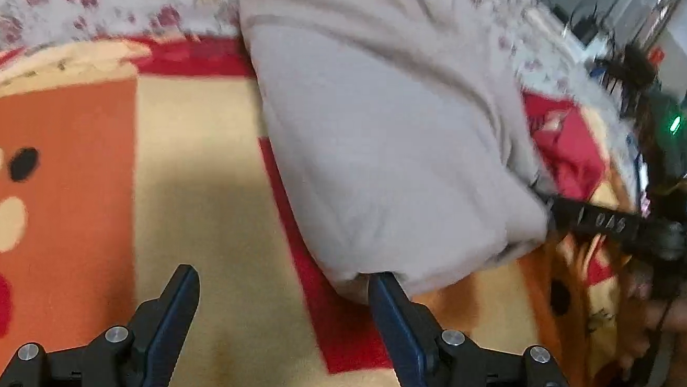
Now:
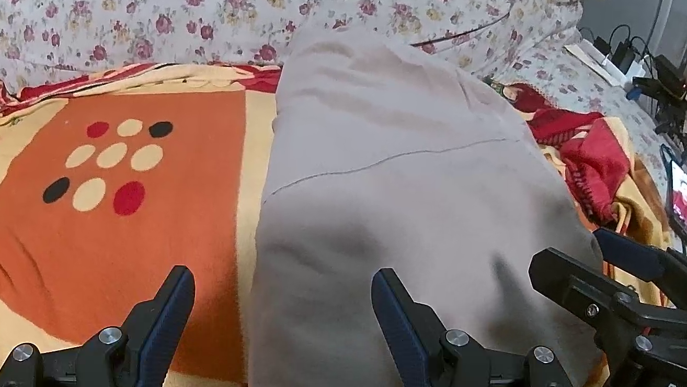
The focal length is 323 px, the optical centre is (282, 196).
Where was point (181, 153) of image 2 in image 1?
[49, 211]
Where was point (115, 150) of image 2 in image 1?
out of view
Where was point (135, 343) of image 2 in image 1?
on the gripper
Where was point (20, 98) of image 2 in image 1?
out of view
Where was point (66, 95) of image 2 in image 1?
out of view
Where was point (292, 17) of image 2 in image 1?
out of view
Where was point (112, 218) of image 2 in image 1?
out of view
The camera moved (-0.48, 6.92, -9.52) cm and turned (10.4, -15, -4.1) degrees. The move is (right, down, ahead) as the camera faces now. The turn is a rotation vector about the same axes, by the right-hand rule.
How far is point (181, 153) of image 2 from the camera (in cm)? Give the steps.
In image 1: (49, 211)
Lens distortion: too large to triangulate
Depth ~ 27.6 cm
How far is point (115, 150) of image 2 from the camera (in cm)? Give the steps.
In image 1: out of view, so can't triangulate
Depth ~ 27.7 cm
